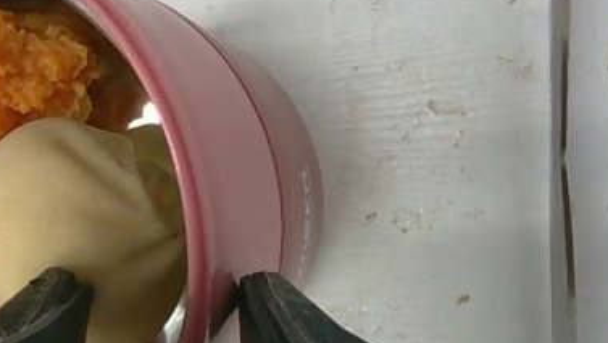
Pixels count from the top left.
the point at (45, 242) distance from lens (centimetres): 13.8
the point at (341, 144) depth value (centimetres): 28.6
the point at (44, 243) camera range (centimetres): 13.8
